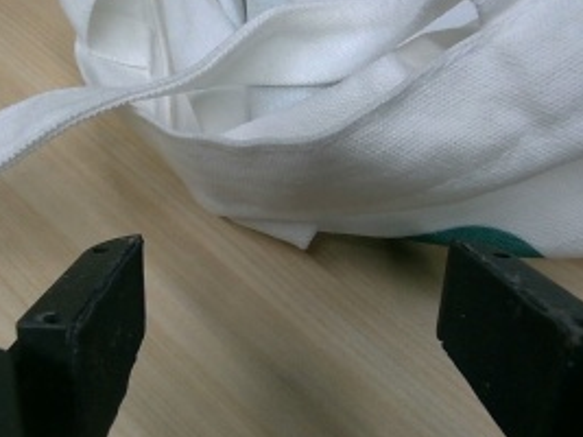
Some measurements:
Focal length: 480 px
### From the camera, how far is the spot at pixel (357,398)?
Estimated at 13.2 centimeters.

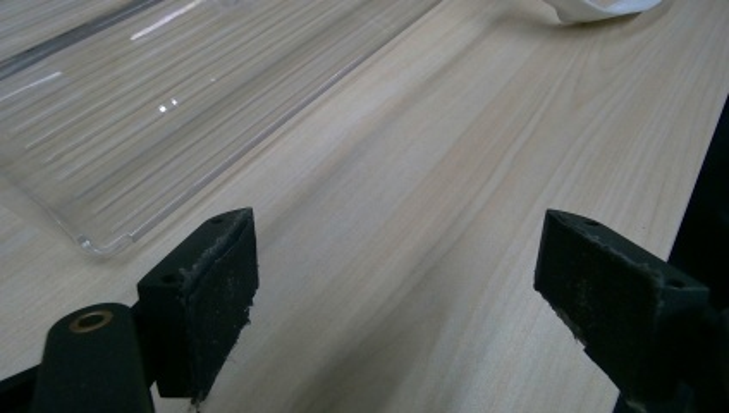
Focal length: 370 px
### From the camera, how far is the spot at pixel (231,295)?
Estimated at 8.0 centimeters.

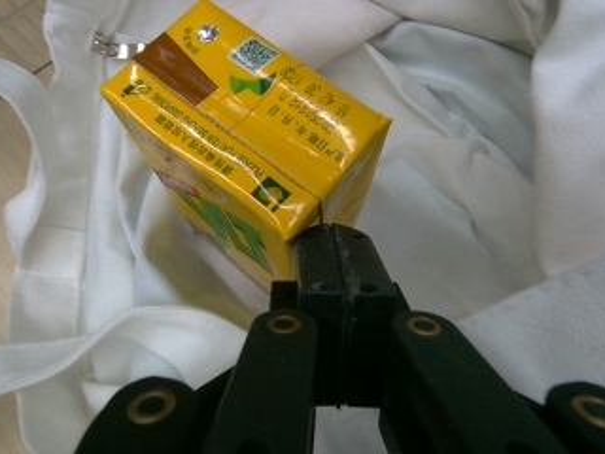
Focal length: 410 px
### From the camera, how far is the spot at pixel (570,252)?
Estimated at 13.4 centimeters.

